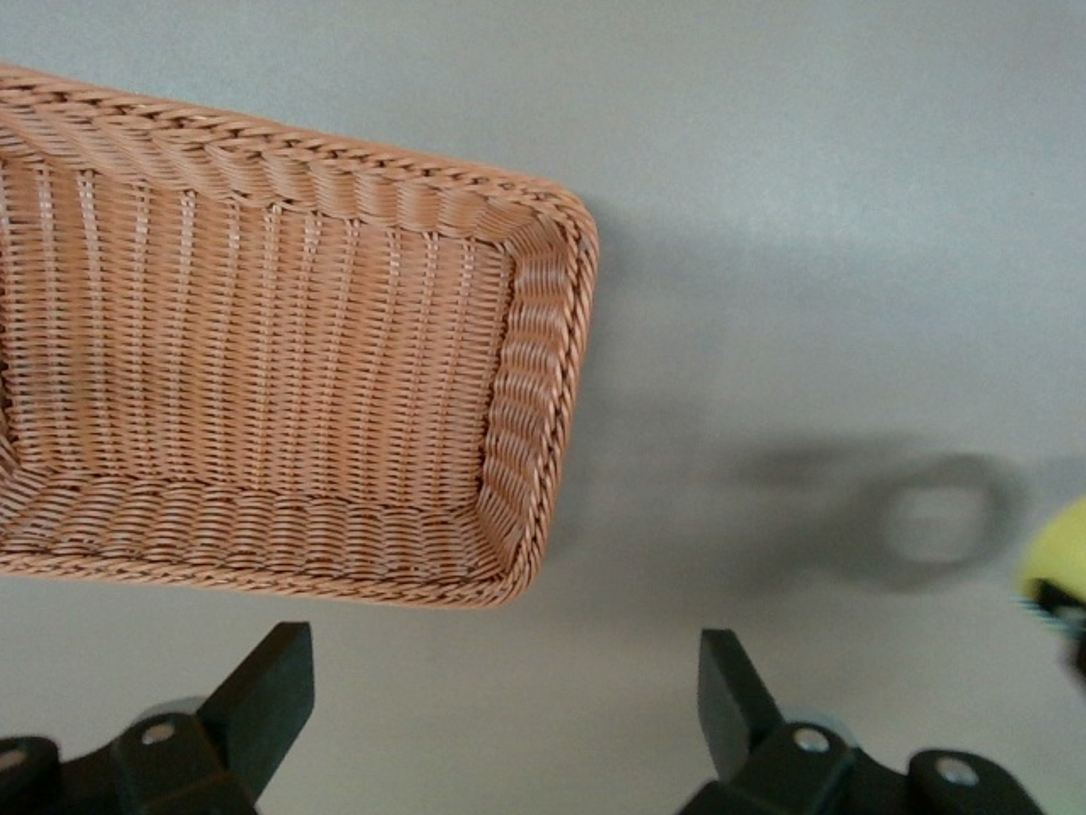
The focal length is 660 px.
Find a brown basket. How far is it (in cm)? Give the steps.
Location: (292, 352)
Edge pixels: (265, 591), (301, 130)
Apparent size = sqrt((301 - 265)^2 + (591 - 130)^2) = 462 px
Actual size: about 24.5 cm
Depth = focal length * actual size / apparent size = 660 * 24.5 / 462 = 35.0 cm
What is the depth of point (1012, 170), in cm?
43.1
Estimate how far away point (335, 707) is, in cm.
47.1
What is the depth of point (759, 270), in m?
0.423
